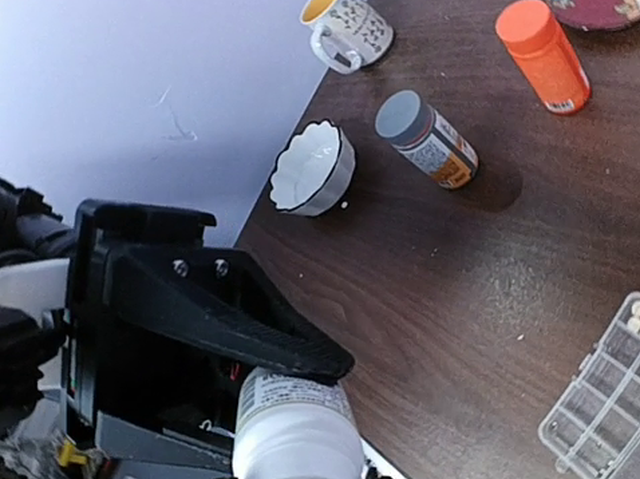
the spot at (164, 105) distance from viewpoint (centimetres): 69
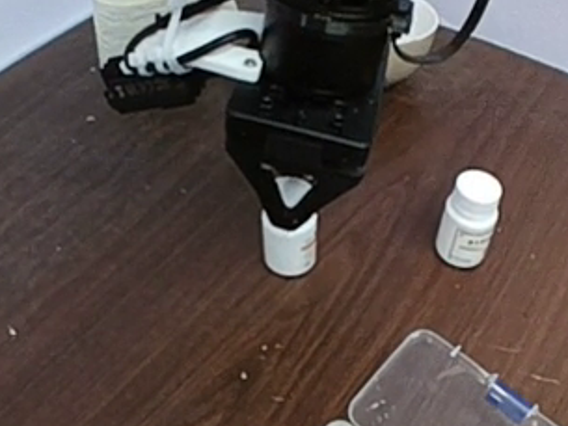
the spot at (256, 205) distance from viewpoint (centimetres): 44
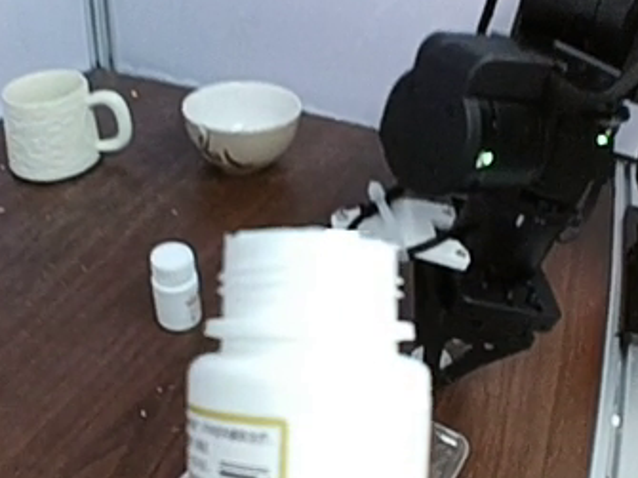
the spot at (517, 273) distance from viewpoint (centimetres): 34
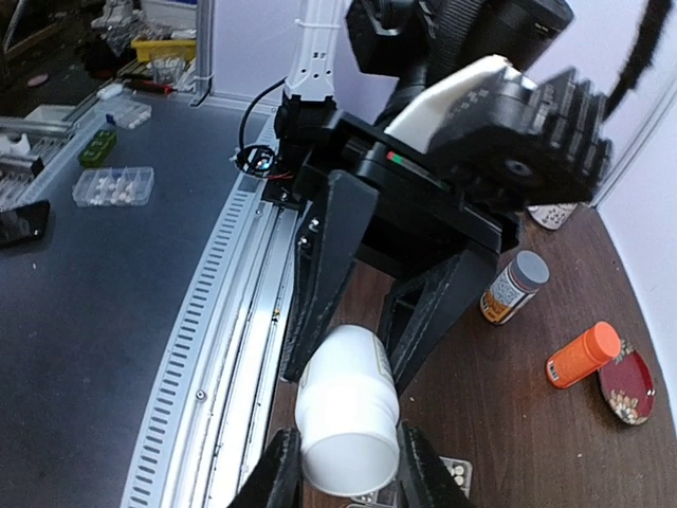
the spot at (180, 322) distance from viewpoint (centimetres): 38
